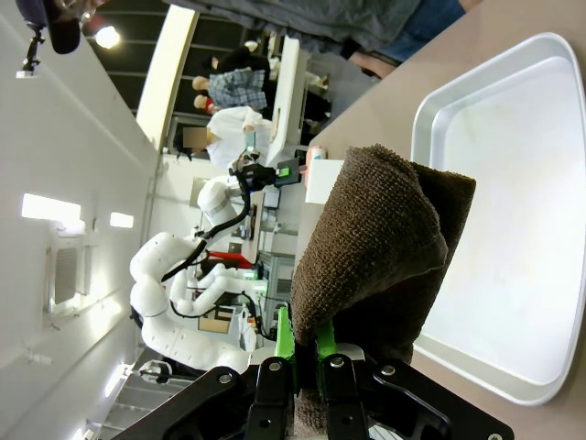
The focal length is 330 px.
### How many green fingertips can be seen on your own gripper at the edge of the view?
Two

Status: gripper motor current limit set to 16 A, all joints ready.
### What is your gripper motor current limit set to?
16 A

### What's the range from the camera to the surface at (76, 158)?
Close to 2.69 metres.

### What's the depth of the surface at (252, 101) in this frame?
Roughly 3.64 metres from the viewpoint.

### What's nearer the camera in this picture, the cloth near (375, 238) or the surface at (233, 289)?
The cloth near (375, 238) sits closer.

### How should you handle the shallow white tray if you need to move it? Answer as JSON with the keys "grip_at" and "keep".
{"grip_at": "rim", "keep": "level"}

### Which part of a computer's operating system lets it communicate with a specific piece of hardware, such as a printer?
A device driver

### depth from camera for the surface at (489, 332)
The depth is 0.31 metres.

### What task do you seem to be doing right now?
Handling a brown towel

